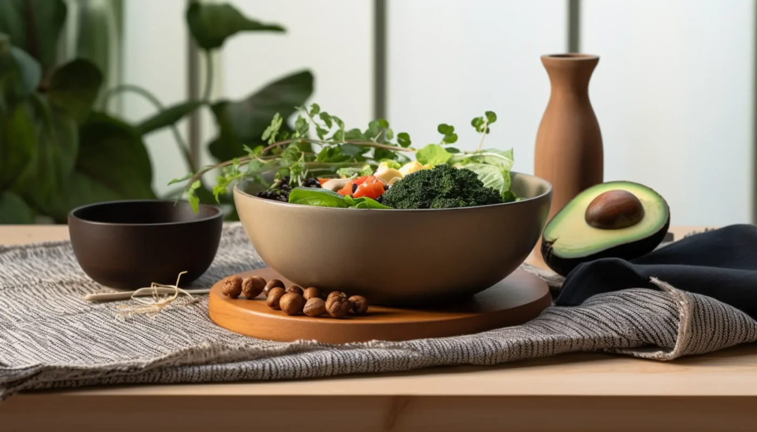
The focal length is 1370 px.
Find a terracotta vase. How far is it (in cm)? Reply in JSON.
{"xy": [569, 129], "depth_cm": 130.9}
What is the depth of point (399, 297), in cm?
104.2
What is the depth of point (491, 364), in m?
0.99
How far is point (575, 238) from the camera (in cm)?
118.3
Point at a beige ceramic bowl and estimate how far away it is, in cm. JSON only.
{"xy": [397, 245], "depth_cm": 100.9}
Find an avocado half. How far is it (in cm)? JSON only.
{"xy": [605, 225], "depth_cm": 117.5}
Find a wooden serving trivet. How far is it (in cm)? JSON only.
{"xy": [384, 319], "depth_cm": 102.1}
